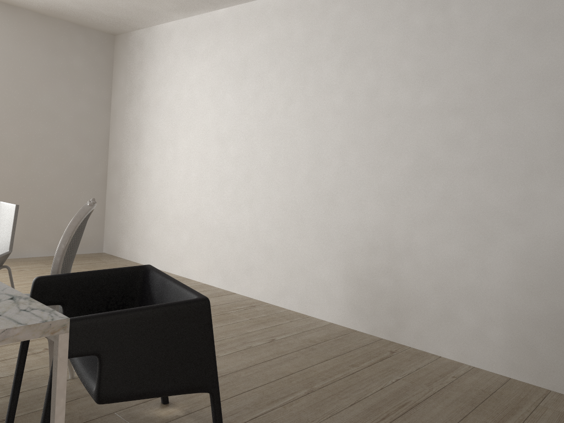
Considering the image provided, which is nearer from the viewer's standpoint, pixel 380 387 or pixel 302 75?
pixel 380 387

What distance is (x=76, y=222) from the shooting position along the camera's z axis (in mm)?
1868

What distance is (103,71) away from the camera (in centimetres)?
524

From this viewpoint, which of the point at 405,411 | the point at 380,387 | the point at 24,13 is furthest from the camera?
the point at 24,13

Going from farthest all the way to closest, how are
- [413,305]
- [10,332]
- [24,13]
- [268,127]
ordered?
[24,13]
[268,127]
[413,305]
[10,332]

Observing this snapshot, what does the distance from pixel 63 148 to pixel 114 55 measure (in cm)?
116

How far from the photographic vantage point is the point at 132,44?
16.6 feet

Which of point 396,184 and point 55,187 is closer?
point 396,184

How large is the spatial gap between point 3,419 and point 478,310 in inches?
92.4

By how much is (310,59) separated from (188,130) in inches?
57.1

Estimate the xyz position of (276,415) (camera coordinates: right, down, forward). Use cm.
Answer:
(-2, 84, 201)

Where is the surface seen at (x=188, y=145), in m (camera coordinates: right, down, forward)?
(-0.86, -0.61, 4.46)

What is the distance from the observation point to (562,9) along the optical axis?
2478 millimetres

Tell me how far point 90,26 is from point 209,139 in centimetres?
198

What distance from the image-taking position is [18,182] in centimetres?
471

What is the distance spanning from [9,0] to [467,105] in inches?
160

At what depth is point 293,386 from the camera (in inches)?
90.9

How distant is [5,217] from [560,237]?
2.83 m

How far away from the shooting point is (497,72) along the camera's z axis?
2.68 metres

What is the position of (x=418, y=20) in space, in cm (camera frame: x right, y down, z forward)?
(84, -117, 299)

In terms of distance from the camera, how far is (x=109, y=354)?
4.41ft

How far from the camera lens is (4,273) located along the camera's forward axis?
4095 mm

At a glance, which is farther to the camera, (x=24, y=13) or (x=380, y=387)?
(x=24, y=13)
